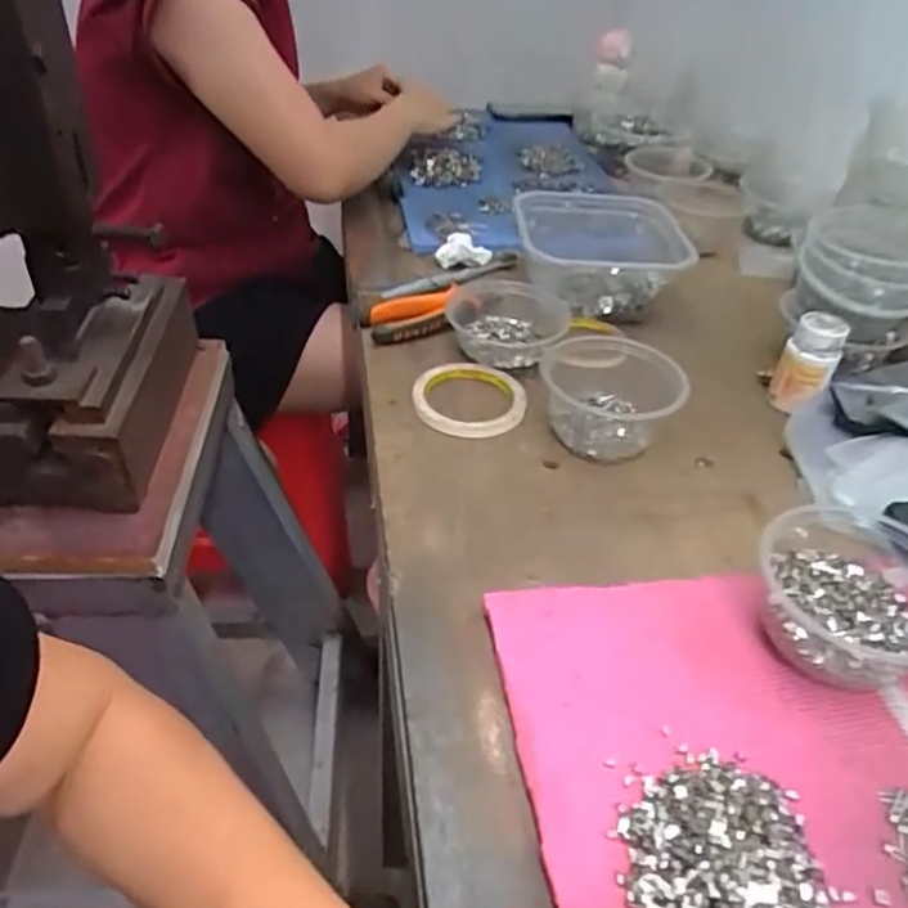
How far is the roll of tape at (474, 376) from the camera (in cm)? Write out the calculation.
Opposite edges: (412, 401), (527, 401)
True span ~ 10.1 cm
Span in the image = 527 - 412 = 115 px
Focal length ~ 740 px
Distance = focal length * true span / span in the image = 740 * 10.1 / 115 = 65.0 cm
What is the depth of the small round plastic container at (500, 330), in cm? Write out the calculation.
Opposite edges: (446, 317), (571, 317)
True span ~ 12.3 cm
Span in the image = 571 - 446 = 125 px
Distance = focal length * true span / span in the image = 740 * 12.3 / 125 = 72.8 cm
